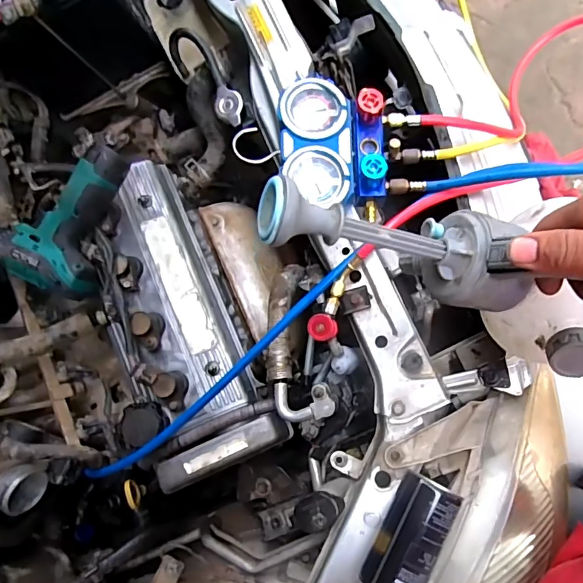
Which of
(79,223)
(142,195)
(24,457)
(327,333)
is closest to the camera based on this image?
(327,333)

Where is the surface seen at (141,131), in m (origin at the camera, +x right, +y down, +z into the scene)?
(-0.286, -0.306, 0.988)

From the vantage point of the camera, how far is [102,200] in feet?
2.115

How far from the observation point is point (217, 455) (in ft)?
1.895

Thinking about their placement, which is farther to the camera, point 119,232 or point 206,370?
point 119,232

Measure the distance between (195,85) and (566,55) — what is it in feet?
4.130

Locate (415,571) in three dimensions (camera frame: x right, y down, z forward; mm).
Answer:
(117, 265, 396)

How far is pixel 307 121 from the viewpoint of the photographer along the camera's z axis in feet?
1.830

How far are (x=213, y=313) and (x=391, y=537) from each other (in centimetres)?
37.9

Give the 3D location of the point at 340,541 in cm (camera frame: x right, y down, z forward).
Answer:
(5.3, 27.0, 46.2)

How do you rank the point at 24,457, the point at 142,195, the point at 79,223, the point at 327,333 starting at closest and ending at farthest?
the point at 327,333 < the point at 24,457 < the point at 79,223 < the point at 142,195

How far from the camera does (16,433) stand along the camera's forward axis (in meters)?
0.620

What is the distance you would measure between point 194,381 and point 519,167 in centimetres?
47.7

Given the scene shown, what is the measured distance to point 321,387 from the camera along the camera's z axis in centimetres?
53.0

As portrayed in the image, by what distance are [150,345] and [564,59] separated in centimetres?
151.2

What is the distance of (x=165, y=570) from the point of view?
60.3 cm

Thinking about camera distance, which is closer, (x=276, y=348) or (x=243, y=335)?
(x=276, y=348)

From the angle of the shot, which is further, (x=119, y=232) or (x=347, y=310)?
(x=119, y=232)

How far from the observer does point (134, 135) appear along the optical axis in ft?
3.190

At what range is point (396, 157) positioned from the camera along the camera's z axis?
22.19 inches

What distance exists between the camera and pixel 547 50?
1.409 m

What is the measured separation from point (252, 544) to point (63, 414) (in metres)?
0.338

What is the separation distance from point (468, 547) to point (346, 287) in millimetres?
317
